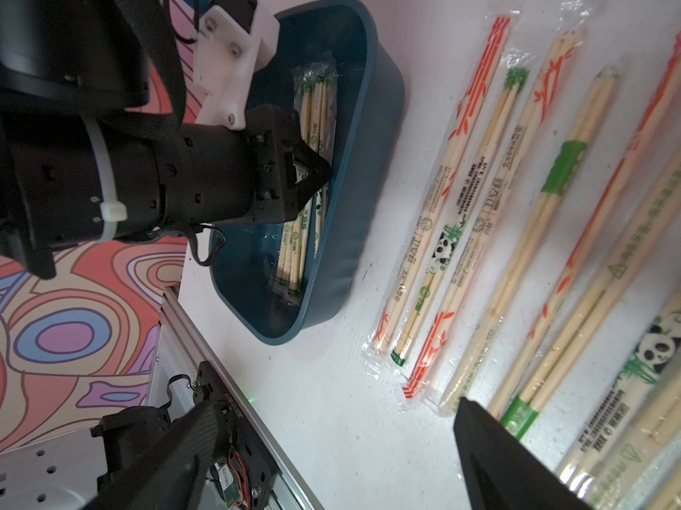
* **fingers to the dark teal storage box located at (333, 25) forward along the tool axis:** 20.1 cm
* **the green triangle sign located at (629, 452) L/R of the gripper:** right
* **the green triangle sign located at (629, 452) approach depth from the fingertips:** 2.2 cm
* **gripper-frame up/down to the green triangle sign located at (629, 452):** down: 5.3 cm
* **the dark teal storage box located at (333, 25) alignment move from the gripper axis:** left: 0.7 cm, up: 13.6 cm
